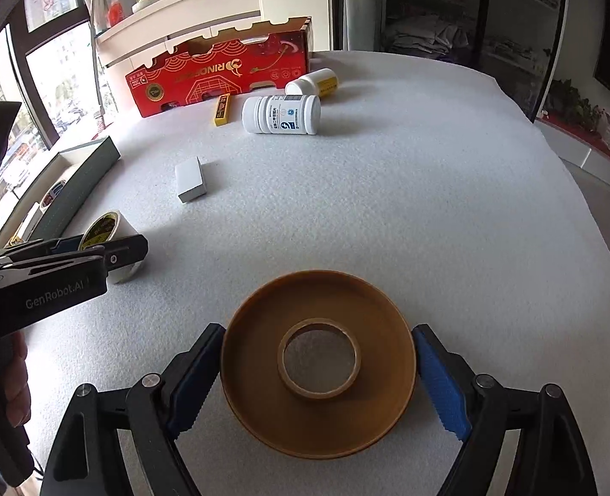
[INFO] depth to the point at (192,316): 14 centimeters
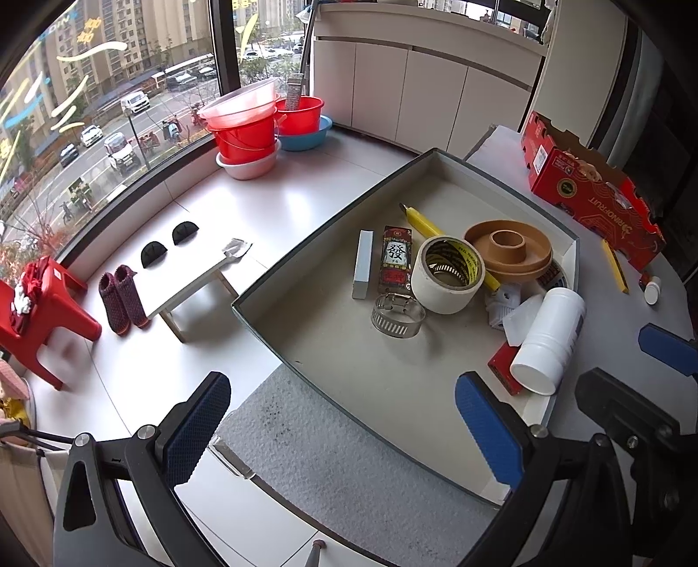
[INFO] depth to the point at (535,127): 31 centimeters
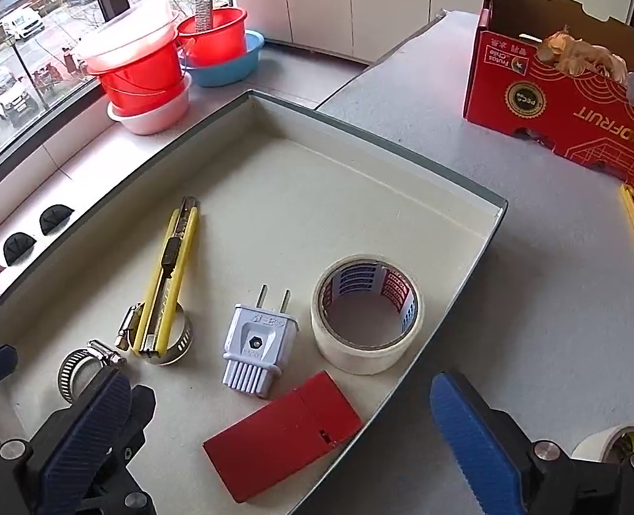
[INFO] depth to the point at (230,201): 25 centimeters
